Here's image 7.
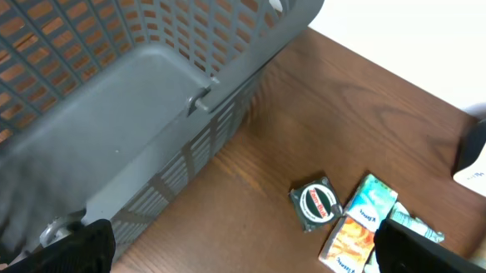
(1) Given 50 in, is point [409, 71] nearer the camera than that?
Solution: Yes
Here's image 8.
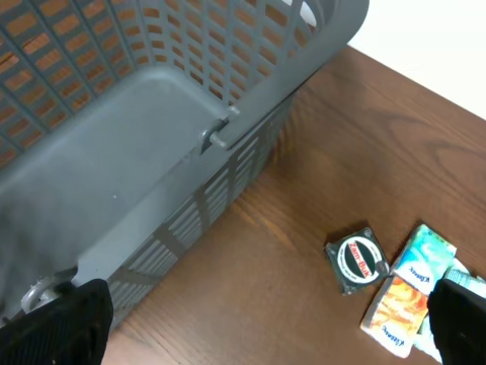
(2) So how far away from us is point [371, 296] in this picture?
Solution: 15.6 in
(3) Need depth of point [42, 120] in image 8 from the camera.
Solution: 16.1 in
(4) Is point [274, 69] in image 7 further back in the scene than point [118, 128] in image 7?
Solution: Yes
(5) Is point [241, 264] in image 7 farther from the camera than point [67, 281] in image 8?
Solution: Yes
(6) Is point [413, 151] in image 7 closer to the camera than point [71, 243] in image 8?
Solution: No
